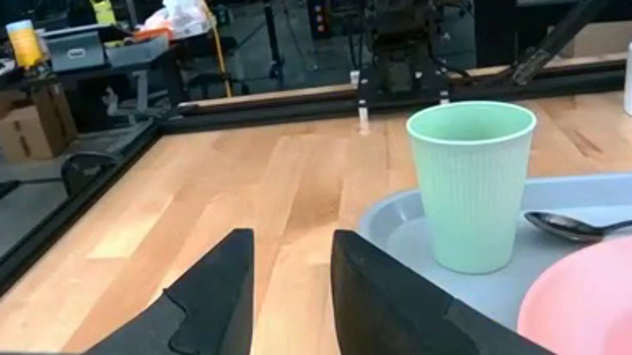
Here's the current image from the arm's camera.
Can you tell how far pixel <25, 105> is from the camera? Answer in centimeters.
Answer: about 332.2 cm
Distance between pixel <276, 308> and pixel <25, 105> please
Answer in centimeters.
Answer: about 355.7 cm
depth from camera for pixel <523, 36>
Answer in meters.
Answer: about 1.082 m
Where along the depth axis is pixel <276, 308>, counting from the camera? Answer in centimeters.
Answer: about 39.7 cm
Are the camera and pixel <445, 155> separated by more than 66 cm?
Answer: no
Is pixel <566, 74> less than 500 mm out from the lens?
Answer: no
